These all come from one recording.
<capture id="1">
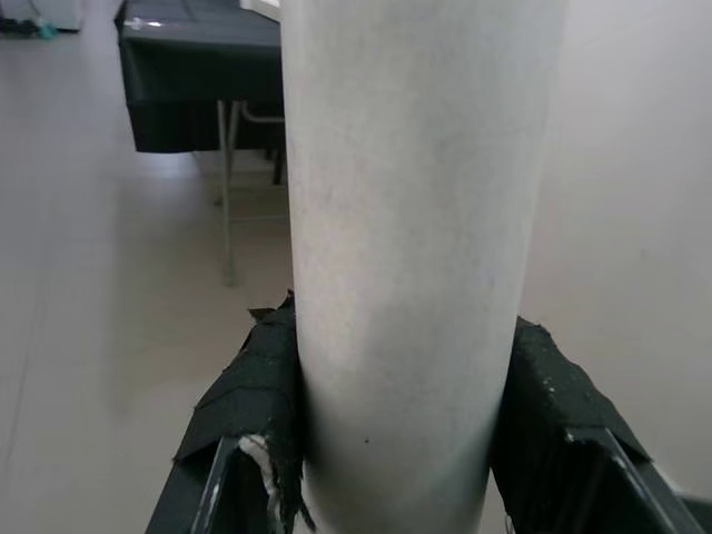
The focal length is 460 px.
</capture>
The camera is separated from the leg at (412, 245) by 56 mm.
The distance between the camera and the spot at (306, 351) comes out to 70 mm.
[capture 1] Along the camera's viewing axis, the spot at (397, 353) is 60 mm out.
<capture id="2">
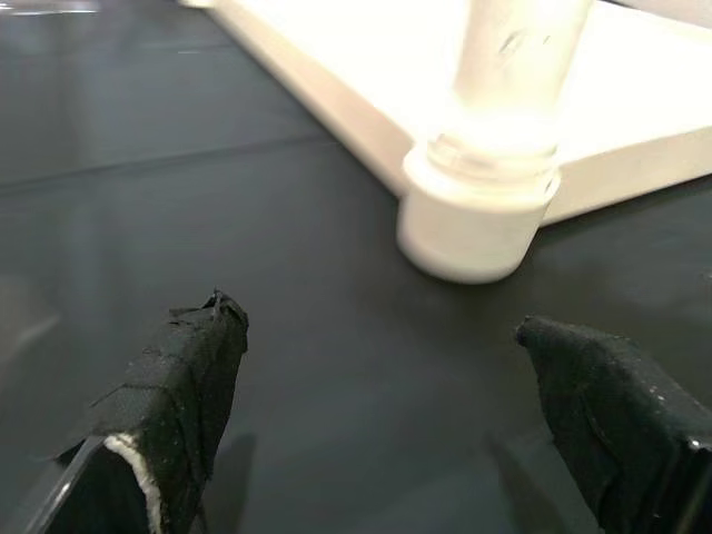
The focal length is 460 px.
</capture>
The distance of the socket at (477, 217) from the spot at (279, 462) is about 107 mm.
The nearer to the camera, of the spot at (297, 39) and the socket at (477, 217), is the socket at (477, 217).
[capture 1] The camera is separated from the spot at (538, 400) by 65 mm.
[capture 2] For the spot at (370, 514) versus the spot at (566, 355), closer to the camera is the spot at (566, 355).
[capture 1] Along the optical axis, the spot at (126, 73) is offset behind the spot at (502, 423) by 784 mm.
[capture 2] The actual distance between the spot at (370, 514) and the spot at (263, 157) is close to 201 mm.
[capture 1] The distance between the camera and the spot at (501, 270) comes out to 60 mm.
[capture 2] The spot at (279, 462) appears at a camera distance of 138 mm.
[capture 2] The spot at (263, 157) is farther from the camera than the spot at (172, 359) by 194 mm.
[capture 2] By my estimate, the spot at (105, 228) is 211 mm from the camera.
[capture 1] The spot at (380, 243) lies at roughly 57 mm from the camera.
